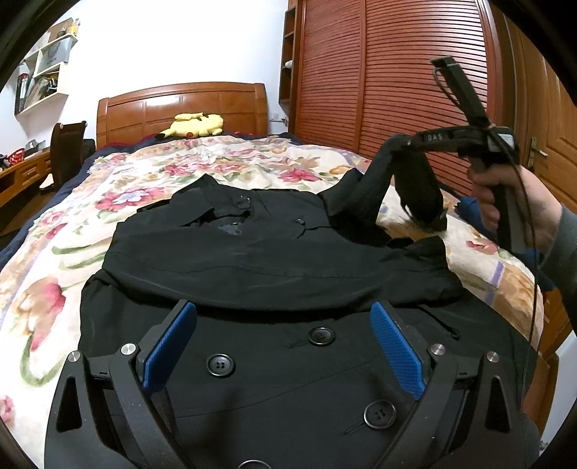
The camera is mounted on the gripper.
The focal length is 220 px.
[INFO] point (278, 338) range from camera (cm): 19.4
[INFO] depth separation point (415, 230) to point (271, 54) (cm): 103.3
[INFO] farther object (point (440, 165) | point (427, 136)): point (440, 165)
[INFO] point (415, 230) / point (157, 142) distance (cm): 151.3
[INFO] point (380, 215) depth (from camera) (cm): 47.0
